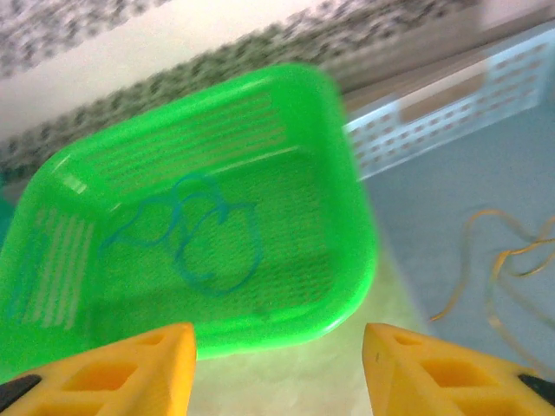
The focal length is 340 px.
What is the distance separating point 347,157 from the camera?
0.260 metres

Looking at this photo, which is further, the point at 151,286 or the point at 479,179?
the point at 151,286

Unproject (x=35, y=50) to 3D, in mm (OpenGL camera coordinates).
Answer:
(-263, 175, -367)

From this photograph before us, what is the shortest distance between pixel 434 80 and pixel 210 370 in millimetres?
329

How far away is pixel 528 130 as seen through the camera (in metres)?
0.319

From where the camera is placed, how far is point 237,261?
0.362 metres

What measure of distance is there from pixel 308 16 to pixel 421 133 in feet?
0.582

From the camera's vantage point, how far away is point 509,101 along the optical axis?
1.043 ft

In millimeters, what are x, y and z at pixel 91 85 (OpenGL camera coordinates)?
(-226, 153, -409)

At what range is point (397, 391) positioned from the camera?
70mm

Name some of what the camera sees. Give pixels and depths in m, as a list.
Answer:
- green basket (199, 225): 0.401 m
- wall (130, 52): 0.381 m

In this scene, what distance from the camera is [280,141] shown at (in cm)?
39.8

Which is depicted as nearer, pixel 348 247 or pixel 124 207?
pixel 348 247

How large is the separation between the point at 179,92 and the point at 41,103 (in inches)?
6.81

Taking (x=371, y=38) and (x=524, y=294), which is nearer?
(x=524, y=294)

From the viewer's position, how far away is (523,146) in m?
0.313

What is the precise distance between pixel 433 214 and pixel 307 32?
0.243 meters

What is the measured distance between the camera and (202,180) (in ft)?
1.412
